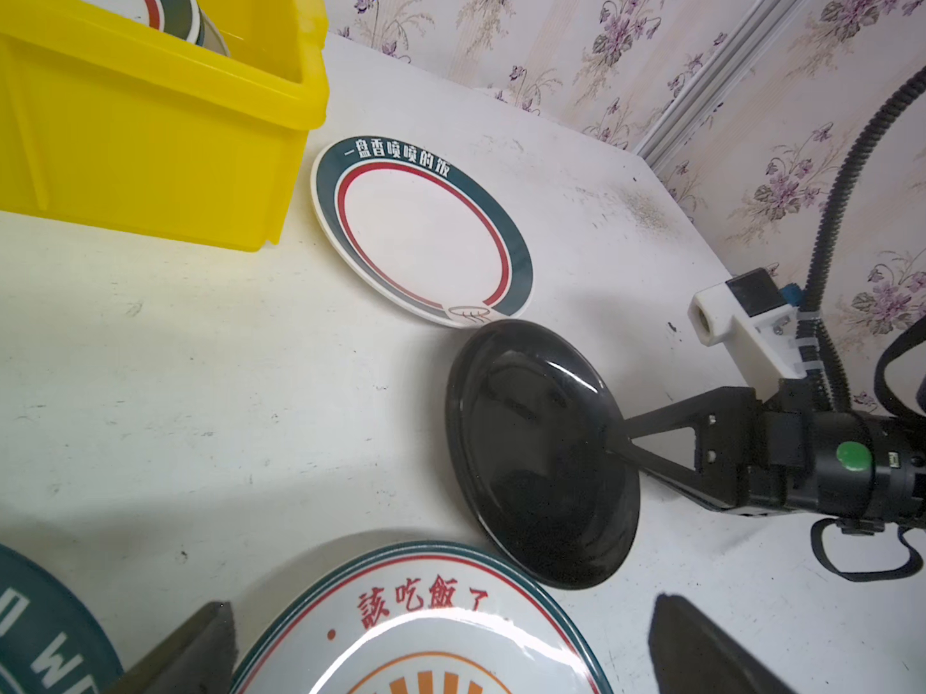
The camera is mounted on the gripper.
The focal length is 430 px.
the green-rimmed plate at <427, 237> vs the black plate at <551, 492> gripper proximity: the black plate
gripper-frame up/down to the yellow plastic bin at <36, 107>: 4.0 inches up
L/R of the yellow plastic bin at <36, 107> w.r.t. gripper: left
forward TCP travel left to the lettered plate at <423, 660>: 2.0 inches
the lettered plate at <423, 660> sideways distance from gripper: 0.3 inches left
